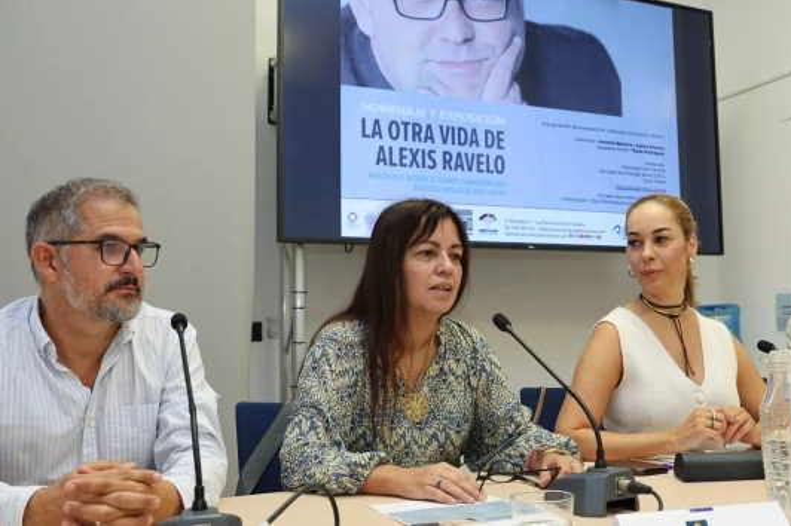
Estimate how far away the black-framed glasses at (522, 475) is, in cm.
177.2
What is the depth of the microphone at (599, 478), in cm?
135.4
